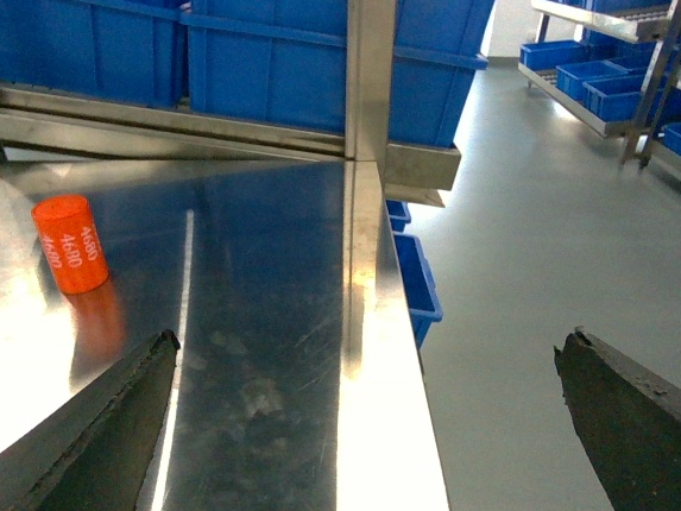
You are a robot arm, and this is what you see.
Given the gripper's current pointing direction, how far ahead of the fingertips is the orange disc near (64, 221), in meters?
0.284 meters
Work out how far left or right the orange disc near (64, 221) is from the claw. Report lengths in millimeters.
237 millimeters left
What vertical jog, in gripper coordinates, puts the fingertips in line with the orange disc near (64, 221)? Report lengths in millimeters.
125 millimeters down
